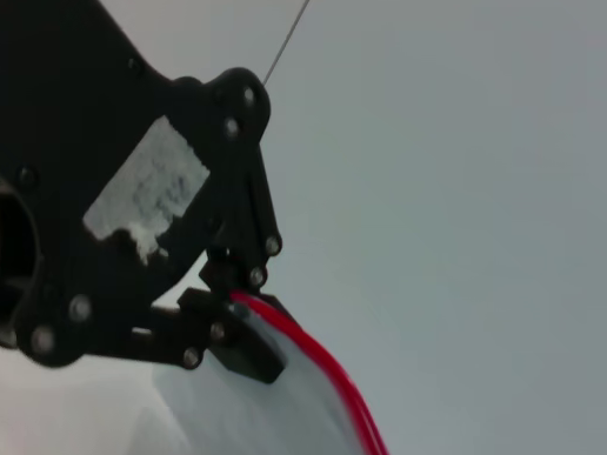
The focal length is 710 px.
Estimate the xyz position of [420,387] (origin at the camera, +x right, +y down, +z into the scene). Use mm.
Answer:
(58, 79, 353)

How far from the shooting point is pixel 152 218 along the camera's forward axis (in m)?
0.15

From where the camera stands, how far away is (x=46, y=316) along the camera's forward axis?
0.13m

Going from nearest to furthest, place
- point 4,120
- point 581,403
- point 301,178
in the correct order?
1. point 4,120
2. point 581,403
3. point 301,178

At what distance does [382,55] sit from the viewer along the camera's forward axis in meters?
0.42

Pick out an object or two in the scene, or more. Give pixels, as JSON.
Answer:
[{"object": "zipper", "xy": [329, 367]}]

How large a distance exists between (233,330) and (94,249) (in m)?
0.05

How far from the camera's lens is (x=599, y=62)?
348 mm

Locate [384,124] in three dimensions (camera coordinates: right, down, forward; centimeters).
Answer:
(4.6, -5.9, 40.6)

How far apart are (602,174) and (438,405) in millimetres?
134

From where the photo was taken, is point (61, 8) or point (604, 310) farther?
point (604, 310)

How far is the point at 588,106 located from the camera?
0.35 m

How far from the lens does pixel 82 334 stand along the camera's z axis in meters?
0.14

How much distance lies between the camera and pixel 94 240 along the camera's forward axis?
137mm

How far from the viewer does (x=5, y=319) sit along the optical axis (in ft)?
0.45

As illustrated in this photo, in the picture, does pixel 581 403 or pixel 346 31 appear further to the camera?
pixel 346 31

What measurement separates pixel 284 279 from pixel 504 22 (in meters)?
0.18
